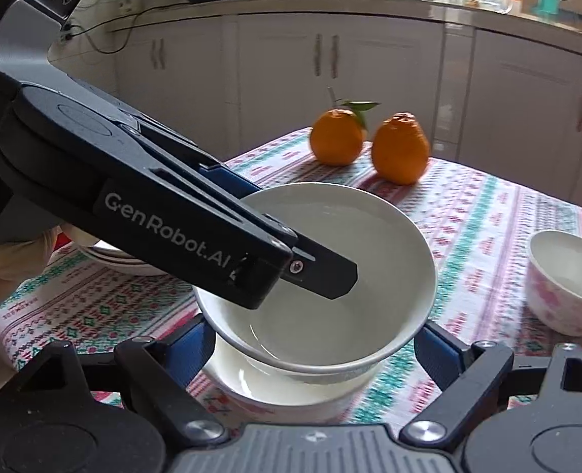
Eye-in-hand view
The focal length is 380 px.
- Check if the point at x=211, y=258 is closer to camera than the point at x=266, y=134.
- yes
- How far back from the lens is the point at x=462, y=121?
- 100 centimetres
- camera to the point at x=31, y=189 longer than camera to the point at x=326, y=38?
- no
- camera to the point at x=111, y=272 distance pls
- 33 centimetres
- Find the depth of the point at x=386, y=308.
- 16 centimetres
